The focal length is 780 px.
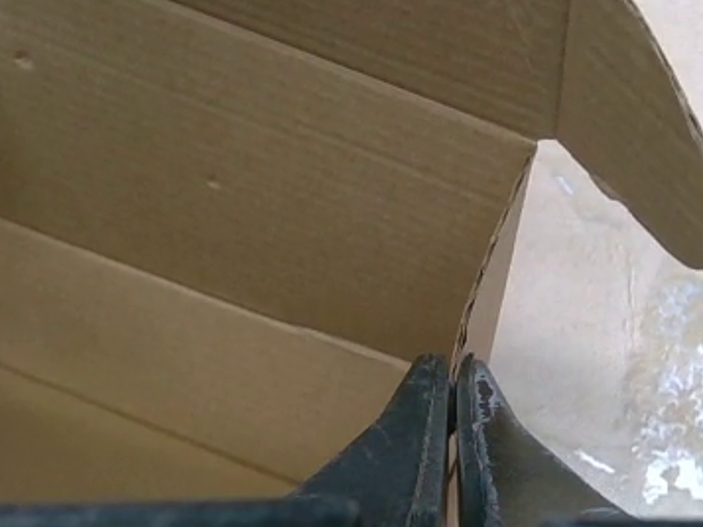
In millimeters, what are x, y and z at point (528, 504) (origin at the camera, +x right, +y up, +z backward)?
(18, -25, -77)

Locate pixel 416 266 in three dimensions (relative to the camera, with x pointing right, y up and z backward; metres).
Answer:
(0.016, -0.001, -0.184)

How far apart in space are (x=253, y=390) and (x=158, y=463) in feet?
0.122

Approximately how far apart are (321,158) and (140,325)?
0.295 feet

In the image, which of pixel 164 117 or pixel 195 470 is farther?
pixel 195 470

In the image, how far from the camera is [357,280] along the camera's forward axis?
19.6 centimetres

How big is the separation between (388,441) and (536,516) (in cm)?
3.0

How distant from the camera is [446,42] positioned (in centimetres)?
14.3

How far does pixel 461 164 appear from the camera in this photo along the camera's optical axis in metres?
0.162

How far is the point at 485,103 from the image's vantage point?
0.489 feet

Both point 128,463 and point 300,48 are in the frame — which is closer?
point 300,48

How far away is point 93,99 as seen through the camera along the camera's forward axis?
19.8cm

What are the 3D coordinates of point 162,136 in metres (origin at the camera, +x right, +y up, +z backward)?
(-0.045, 0.030, -0.195)

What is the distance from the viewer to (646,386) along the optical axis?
9.22 inches

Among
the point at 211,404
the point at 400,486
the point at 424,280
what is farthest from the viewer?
the point at 211,404

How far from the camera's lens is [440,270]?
18.2cm

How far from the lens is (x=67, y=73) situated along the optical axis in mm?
197

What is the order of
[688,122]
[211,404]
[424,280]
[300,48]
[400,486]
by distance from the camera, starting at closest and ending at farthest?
[400,486] < [688,122] < [300,48] < [424,280] < [211,404]

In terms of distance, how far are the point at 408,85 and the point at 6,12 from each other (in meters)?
0.102

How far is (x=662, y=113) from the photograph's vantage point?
12.5 centimetres

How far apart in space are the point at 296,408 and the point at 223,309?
35 mm

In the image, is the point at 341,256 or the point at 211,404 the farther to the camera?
the point at 211,404

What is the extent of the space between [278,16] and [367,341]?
8.8 cm
